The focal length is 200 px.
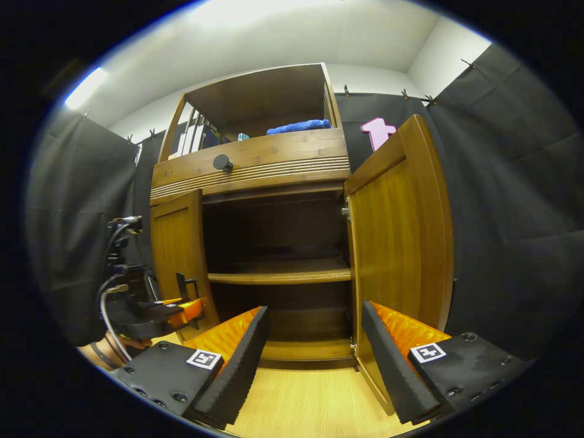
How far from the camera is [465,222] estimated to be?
0.70 m

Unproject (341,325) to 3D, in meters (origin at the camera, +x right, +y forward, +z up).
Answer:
(0.188, 0.648, -0.480)

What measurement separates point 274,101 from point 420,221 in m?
0.89

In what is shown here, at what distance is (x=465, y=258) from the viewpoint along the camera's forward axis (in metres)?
0.68

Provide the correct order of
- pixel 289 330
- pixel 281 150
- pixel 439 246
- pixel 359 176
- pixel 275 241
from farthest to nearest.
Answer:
pixel 275 241, pixel 289 330, pixel 281 150, pixel 359 176, pixel 439 246

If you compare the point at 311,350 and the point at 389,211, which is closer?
the point at 389,211

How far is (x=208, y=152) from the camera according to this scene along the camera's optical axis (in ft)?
1.64

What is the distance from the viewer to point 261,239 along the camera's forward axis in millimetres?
832

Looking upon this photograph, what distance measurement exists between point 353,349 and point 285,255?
0.50m

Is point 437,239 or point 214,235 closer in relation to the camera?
point 437,239

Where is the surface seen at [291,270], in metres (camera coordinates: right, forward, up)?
(-0.004, 0.537, -0.165)

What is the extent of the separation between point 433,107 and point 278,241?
134.1cm

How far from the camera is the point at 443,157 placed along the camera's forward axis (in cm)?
78.4

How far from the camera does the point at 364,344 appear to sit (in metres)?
0.37

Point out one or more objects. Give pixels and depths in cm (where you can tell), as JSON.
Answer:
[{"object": "wooden shoe cabinet", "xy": [259, 167], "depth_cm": 46.6}, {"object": "tabletop", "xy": [308, 401]}]

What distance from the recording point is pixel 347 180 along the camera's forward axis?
41.0 cm

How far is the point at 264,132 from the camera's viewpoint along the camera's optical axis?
91.1cm

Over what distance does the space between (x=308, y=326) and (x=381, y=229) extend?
2.073ft
